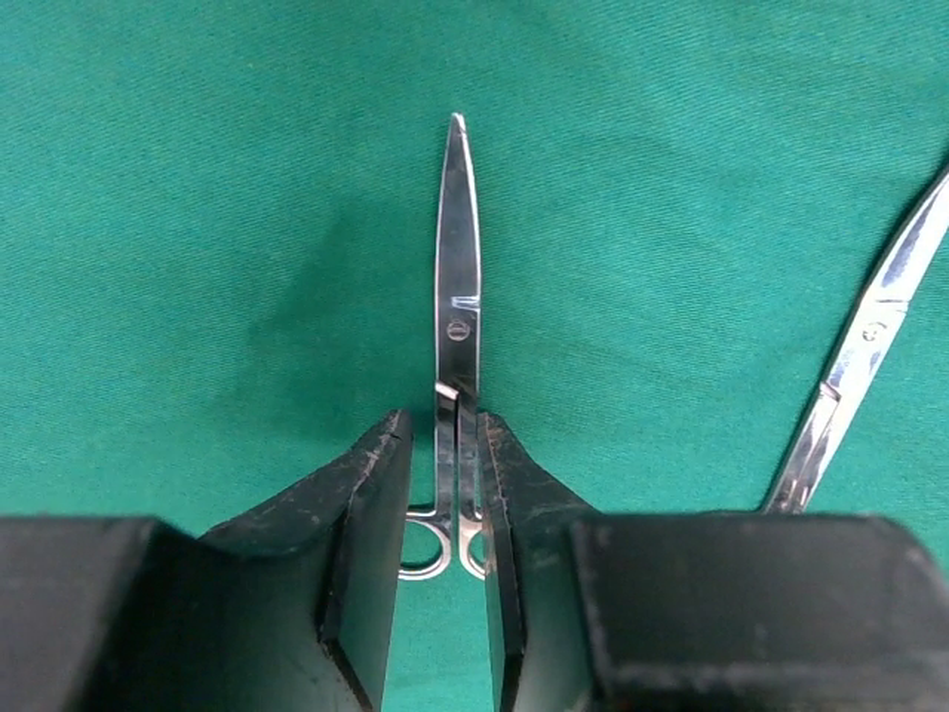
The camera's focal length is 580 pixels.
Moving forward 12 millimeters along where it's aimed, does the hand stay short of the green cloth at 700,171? Yes
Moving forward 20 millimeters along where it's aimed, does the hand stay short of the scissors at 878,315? No
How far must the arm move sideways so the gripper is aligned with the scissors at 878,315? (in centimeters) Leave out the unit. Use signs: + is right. +9.8
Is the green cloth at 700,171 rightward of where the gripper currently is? Yes
